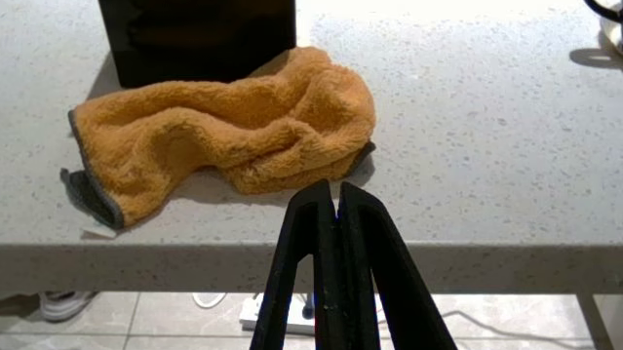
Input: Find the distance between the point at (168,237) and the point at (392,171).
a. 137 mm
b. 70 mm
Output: a
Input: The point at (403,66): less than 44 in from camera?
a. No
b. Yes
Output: b
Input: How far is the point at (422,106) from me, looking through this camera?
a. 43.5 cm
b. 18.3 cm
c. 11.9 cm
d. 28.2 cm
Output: a
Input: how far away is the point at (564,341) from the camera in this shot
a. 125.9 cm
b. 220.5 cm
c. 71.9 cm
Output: a
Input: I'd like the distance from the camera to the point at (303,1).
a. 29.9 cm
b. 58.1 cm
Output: b
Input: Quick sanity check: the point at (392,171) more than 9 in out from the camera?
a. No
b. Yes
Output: b
